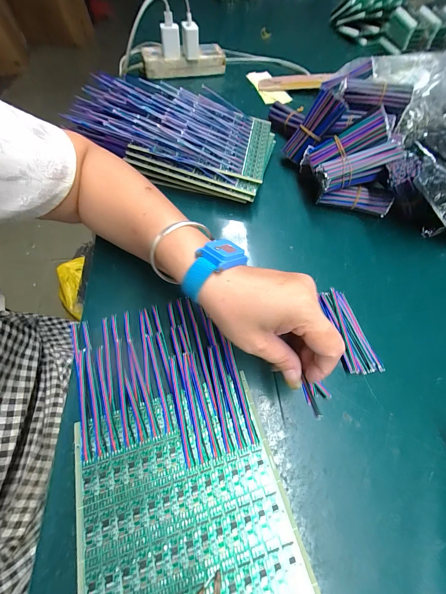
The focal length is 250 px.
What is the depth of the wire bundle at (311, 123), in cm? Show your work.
Edges: (336, 94), (291, 162)
True span ≈ 13.2 cm
Apparent span = sqrt((336 - 291)^2 + (162 - 94)^2) = 82 px
Distance = focal length * true span / apparent span = 250 * 13.2 / 82 = 40.2 cm
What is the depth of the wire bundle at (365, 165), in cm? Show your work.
Edges: (319, 181), (404, 151)
True span ≈ 12.8 cm
Apparent span = sqrt((404 - 319)^2 + (181 - 151)^2) = 90 px
Distance = focal length * true span / apparent span = 250 * 12.8 / 90 = 35.6 cm
